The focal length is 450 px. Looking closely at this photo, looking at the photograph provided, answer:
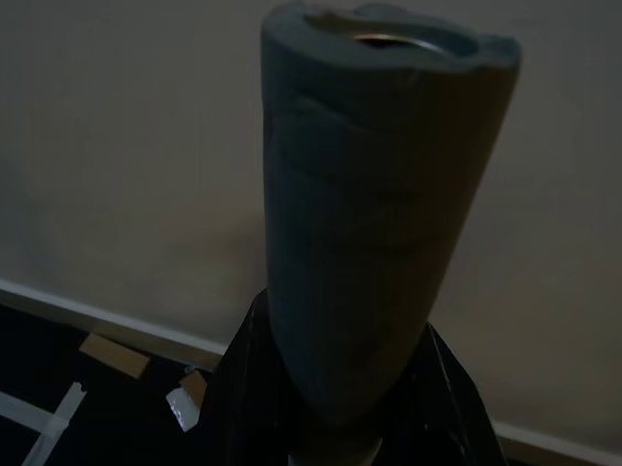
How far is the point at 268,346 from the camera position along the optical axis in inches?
2.61

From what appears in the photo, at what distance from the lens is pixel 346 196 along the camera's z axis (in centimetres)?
5.4

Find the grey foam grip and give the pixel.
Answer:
(379, 198)

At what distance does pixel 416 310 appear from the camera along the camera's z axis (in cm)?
6.2

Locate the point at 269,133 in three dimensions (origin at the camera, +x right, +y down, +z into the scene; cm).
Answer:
(-0.5, -1.2, 5.6)

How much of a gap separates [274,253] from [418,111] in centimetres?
2.5

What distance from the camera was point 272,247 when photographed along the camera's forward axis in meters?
0.060

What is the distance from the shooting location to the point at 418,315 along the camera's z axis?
64 mm

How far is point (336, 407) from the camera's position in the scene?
70 mm

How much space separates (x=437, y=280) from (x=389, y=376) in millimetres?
17

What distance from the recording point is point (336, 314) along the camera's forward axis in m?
0.060

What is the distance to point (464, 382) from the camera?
0.219 feet

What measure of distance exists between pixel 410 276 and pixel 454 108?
0.070 ft

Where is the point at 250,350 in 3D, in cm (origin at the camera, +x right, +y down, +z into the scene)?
(-0.9, 1.7, 6.5)

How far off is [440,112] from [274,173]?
2.1 centimetres
